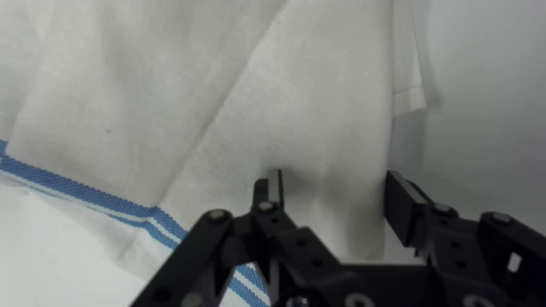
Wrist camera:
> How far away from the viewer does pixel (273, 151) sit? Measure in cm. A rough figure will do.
Depth: 16 cm.
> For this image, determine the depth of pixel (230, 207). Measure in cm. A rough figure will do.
Pixel (230, 207) sits about 17 cm away.
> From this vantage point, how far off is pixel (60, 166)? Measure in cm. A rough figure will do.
That's 16 cm.
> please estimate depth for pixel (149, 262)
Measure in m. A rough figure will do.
I'd estimate 0.20 m.
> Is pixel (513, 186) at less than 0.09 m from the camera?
No
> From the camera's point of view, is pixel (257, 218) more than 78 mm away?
Yes
